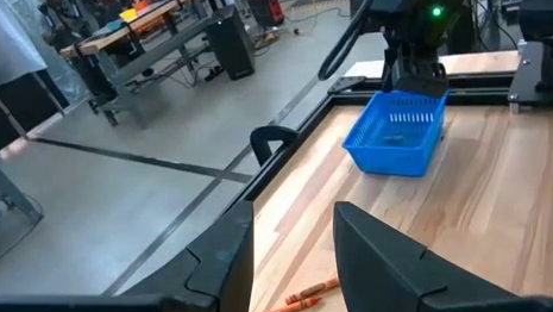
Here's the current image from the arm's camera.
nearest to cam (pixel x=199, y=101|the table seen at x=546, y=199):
The table seen at x=546, y=199
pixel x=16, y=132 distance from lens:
4.2 m
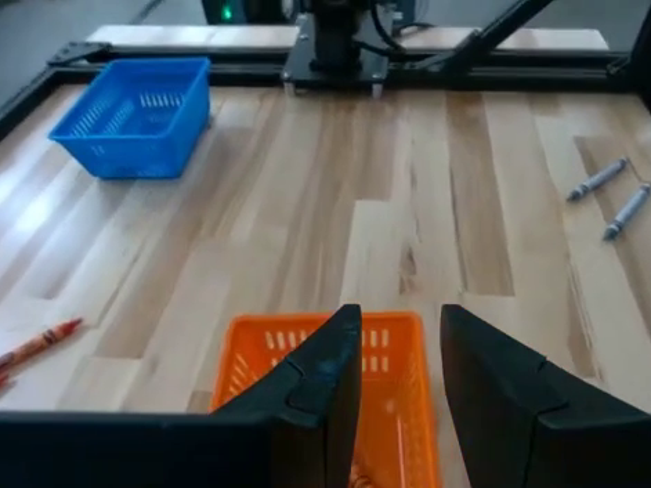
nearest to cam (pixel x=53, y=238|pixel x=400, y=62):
Pixel x=53, y=238
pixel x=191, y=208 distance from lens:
0.4 m
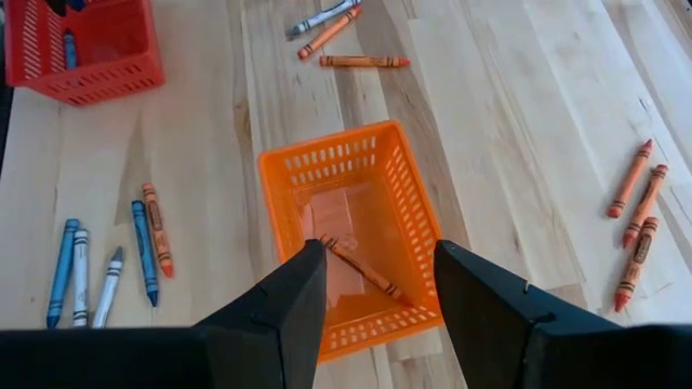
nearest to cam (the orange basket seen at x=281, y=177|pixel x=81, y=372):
Pixel x=81, y=372
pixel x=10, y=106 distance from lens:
0.3 m
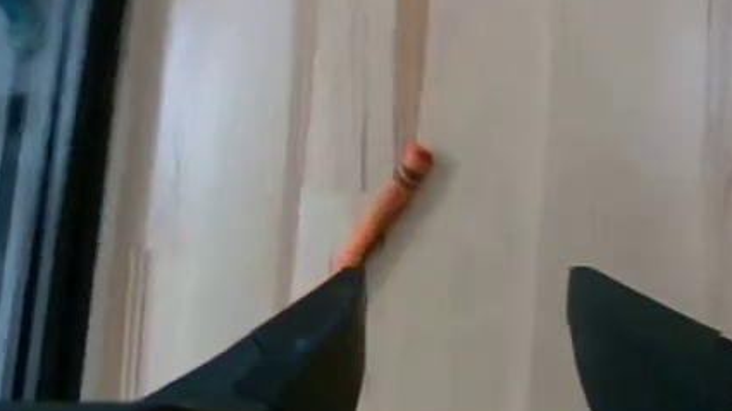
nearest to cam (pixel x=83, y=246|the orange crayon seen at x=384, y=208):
The orange crayon seen at x=384, y=208
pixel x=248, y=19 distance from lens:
0.2 m
